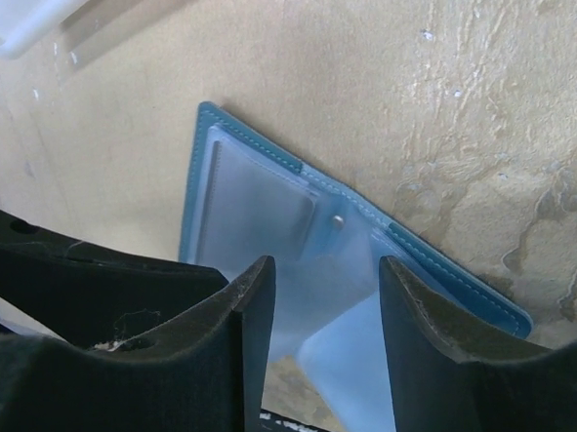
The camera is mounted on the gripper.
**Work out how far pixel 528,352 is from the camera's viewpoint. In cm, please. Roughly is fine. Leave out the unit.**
6

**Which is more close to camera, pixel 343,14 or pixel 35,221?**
pixel 343,14

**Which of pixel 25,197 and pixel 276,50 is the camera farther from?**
pixel 25,197

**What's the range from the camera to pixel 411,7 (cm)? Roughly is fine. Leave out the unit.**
13

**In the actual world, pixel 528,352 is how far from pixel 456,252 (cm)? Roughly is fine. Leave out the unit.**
8

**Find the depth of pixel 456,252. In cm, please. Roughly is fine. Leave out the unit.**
14

